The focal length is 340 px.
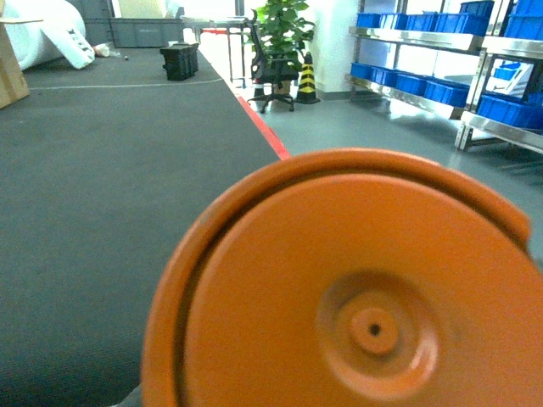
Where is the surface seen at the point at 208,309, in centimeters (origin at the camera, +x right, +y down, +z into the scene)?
(-1.5, 2.1, 7.3)

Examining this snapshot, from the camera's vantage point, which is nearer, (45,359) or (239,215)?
(239,215)

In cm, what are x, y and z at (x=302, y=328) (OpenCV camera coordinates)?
(0.5, 2.6, 7.4)

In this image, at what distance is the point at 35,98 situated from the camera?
119.8 cm

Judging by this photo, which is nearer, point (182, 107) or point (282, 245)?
point (282, 245)

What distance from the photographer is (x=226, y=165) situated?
72.5cm

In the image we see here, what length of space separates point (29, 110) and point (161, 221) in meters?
0.873

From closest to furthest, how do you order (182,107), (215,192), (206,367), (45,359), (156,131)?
(206,367) → (45,359) → (215,192) → (156,131) → (182,107)

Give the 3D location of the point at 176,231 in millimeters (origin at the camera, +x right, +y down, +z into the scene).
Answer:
(-151, 31, 504)

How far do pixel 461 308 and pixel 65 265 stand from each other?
18.62 inches

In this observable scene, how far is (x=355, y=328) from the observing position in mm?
75

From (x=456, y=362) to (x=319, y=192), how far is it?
0.046 meters

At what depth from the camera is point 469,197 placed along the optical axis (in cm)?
7.9

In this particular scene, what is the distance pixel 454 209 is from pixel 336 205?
26mm

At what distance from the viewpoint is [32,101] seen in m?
1.160

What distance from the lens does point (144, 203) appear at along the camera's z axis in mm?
578

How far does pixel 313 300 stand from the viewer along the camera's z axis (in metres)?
0.075

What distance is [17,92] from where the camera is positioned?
1.161 metres

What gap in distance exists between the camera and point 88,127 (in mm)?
932

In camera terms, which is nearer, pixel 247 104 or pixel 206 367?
pixel 206 367

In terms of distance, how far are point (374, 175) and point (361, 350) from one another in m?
0.039

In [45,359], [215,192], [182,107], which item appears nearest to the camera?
[45,359]

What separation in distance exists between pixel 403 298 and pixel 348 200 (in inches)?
1.00
